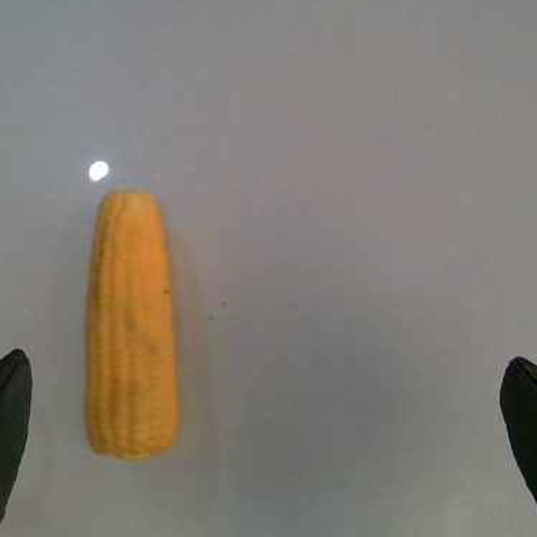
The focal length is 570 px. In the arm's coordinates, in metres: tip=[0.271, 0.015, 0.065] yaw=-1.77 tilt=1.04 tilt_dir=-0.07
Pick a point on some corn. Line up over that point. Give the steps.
Corn: at (132, 323)
Spot straight below the gripper: (317, 499)
Offset right in the picture: about -0.089 m
Offset up in the picture: about 0.082 m
Picture right, in the arm's axes = (cos(yaw), sin(yaw)) = (cos(-1.77), sin(-1.77)) = (-0.198, -0.980)
Picture up, in the arm's axes = (-sin(yaw), cos(yaw)) = (0.980, -0.198)
Move = offset right * picture right + offset up * picture up = -0.089 * (-0.198, -0.980) + 0.082 * (0.980, -0.198) = (0.098, 0.071) m
Target = tip + move = (0.271, 0.015) + (0.098, 0.071) = (0.369, 0.086) m
Length of the move = sqrt(0.098^2 + 0.071^2) = 0.121 m
Already lined up (within 0.02 m)? 0.121 >= 0.02, so no
